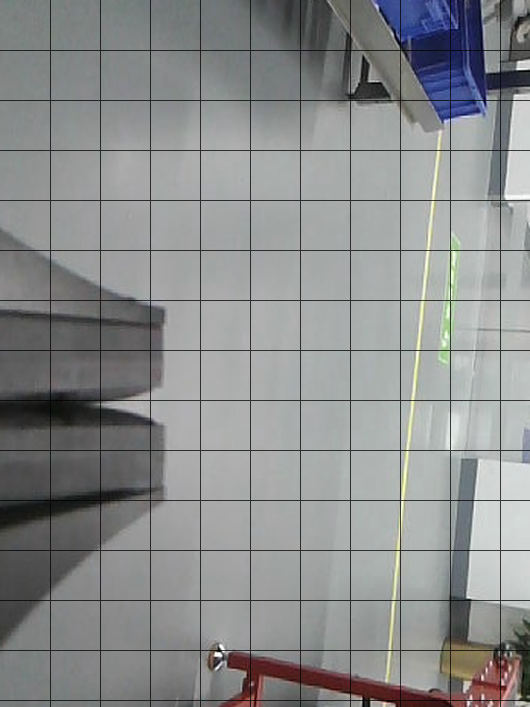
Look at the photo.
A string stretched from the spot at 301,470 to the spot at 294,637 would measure 0.60 m.
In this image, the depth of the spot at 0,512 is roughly 0.08 m.
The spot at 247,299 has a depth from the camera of 2.18 m.
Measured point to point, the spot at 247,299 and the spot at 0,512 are 2.11 m apart.
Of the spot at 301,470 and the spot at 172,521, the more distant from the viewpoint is the spot at 301,470.
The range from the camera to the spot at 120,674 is 1.70 m.
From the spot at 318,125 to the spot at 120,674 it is 1.82 m.
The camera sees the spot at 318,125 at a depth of 2.59 m.
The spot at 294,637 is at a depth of 2.61 m.
